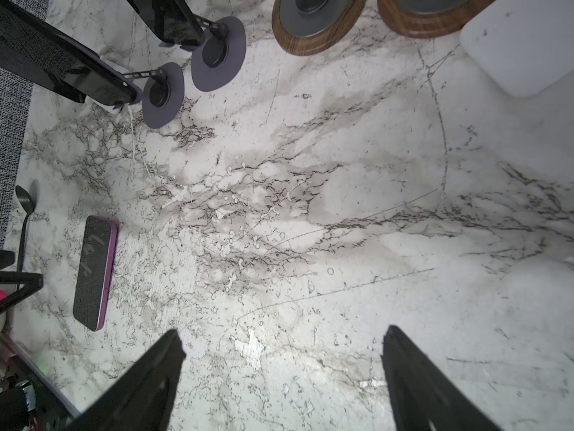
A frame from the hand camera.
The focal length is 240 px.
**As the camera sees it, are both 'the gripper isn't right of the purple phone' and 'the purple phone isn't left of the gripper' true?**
No.

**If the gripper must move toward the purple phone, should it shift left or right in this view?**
Left.

